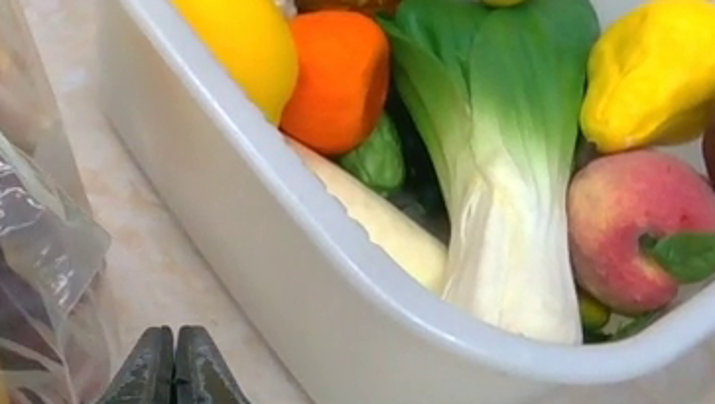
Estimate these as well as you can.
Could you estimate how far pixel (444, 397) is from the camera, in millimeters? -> The depth is 337 millimeters.
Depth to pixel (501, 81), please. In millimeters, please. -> The depth is 417 millimeters.
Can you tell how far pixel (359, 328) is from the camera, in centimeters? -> That's 32.1 centimeters.
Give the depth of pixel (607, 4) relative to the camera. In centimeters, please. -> Roughly 49.3 centimeters.
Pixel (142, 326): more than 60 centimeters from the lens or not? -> Nope.
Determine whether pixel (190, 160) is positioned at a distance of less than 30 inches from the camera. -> Yep.
